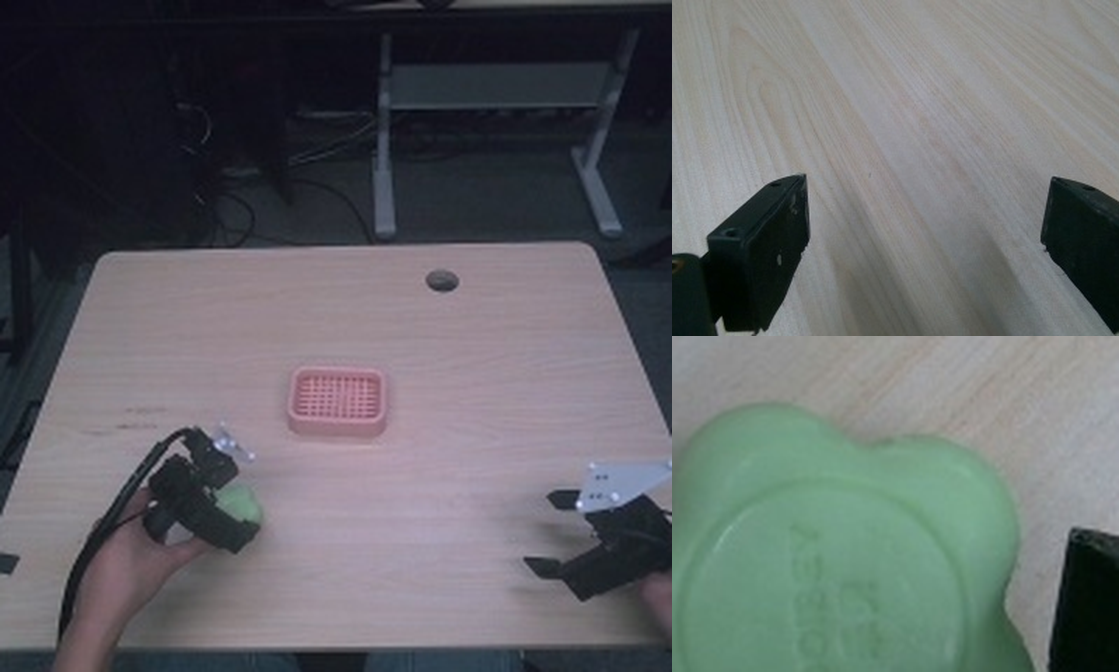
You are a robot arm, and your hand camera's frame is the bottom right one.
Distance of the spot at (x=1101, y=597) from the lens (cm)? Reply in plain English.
Along the camera's viewing axis, the spot at (x=1101, y=597) is 9 cm out.
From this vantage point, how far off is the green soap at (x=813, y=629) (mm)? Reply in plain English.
The distance from the camera to the green soap at (x=813, y=629) is 89 mm.
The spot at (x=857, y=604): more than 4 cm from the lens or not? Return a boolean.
True
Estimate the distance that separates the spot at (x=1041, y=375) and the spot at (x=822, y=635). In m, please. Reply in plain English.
The direct distance between the spot at (x=1041, y=375) and the spot at (x=822, y=635) works out to 0.07 m.
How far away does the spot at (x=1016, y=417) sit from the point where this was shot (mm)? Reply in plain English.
Relative to the camera, the spot at (x=1016, y=417) sits at a depth of 136 mm.
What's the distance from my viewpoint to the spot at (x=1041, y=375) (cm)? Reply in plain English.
The depth of the spot at (x=1041, y=375) is 14 cm.
